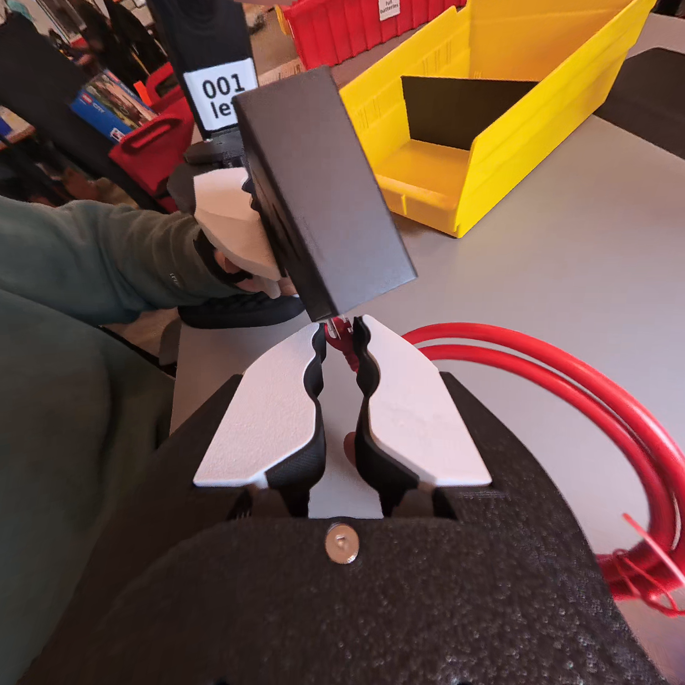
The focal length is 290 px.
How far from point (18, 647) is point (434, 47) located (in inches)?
26.14

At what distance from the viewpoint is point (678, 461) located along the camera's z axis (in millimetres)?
76

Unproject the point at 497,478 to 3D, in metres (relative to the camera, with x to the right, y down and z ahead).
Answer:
(0.035, 0.030, 0.064)

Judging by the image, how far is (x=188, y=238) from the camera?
0.889 ft

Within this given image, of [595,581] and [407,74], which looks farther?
[407,74]

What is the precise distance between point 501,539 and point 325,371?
0.222m

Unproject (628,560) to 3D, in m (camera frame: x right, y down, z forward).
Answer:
(0.084, 0.064, 0.084)

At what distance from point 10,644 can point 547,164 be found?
0.579 metres

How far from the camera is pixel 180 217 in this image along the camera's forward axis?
11.69 inches

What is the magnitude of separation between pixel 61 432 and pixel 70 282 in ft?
0.508

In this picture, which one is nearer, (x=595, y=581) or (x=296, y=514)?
(x=595, y=581)

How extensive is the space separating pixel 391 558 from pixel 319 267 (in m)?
0.062

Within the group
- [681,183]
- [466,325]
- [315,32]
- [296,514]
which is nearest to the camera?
[466,325]

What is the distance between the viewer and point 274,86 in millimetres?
68

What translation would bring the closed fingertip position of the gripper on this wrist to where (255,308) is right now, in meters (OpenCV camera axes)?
(-0.094, -0.028, 0.169)

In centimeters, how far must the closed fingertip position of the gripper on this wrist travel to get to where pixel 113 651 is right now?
12.1

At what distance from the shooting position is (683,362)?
19.4cm

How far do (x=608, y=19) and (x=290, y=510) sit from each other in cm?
56.7

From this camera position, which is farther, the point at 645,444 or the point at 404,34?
the point at 404,34

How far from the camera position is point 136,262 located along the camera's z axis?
1.013ft

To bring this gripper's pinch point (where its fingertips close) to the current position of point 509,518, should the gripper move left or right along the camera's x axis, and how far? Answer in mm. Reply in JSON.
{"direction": "right", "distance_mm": 33}

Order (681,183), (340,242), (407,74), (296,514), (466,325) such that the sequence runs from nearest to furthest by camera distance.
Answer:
(340,242) → (466,325) → (296,514) → (681,183) → (407,74)

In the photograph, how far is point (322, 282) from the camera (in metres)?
0.074

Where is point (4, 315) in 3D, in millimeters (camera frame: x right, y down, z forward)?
(-276, -22, 234)

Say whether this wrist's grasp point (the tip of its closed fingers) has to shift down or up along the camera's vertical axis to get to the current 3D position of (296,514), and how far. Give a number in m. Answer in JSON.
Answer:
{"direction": "down", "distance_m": 0.135}

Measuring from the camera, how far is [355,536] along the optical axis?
5.1 cm

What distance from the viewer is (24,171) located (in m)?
2.213
